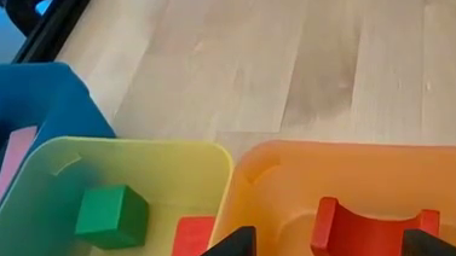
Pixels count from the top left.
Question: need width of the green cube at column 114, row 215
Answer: The green cube at column 114, row 215 measures 4.0 centimeters across.

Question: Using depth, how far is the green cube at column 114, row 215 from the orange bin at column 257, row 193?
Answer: The vector from the green cube at column 114, row 215 to the orange bin at column 257, row 193 has a length of 9.2 centimeters.

